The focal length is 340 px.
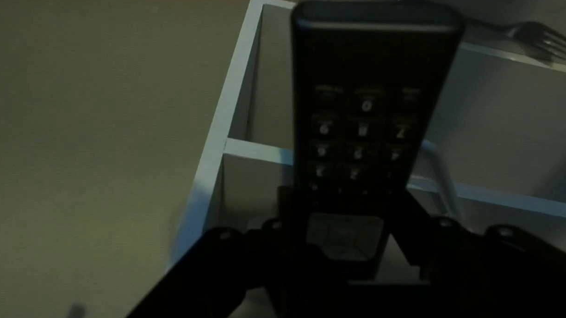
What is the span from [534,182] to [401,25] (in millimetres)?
534

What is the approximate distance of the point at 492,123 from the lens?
0.427 metres

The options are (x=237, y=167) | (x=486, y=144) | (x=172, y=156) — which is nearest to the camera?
(x=237, y=167)

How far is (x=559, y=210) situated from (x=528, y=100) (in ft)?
0.663

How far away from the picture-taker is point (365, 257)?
164mm

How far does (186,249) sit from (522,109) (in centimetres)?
41.7

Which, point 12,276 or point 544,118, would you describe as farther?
point 12,276

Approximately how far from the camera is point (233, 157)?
0.729ft

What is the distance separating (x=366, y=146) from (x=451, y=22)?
0.045 m

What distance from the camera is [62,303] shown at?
1.596 feet

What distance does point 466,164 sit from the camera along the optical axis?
1.613ft

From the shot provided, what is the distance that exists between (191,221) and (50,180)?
18.58 inches

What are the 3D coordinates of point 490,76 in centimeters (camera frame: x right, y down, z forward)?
(22.7, -9.0, 37.5)

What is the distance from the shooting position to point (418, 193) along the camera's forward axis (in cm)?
23.4

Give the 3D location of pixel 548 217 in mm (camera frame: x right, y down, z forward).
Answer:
(189, 41, 243)

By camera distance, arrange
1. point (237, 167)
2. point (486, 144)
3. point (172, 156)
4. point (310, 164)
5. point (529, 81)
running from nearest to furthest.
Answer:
point (310, 164) < point (237, 167) < point (529, 81) < point (486, 144) < point (172, 156)

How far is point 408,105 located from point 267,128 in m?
0.383

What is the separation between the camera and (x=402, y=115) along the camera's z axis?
11.1 cm

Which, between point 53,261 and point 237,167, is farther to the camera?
point 53,261

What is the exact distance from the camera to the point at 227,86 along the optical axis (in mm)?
257

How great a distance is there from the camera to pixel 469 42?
14.05 inches

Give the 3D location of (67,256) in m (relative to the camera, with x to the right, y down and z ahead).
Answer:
(-0.325, 0.148, 0.508)

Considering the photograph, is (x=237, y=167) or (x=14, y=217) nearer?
(x=237, y=167)
